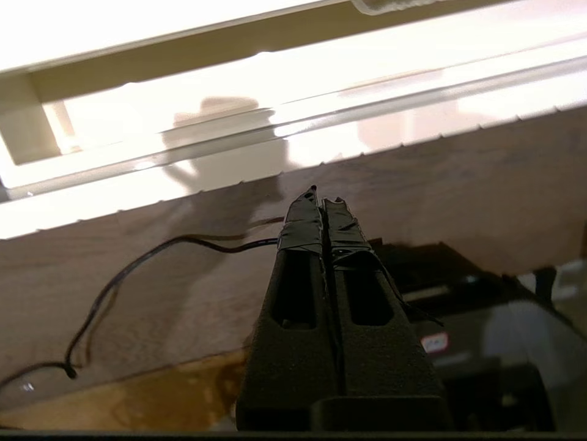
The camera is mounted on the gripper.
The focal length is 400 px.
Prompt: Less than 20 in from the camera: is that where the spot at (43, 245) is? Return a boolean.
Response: false

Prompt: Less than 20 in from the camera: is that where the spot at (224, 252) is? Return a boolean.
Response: false

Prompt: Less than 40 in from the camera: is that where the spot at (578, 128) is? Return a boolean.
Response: true

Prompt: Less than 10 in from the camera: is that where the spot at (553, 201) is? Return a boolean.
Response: false

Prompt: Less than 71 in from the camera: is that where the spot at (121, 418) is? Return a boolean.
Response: true

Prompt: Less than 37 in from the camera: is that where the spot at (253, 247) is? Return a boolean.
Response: true

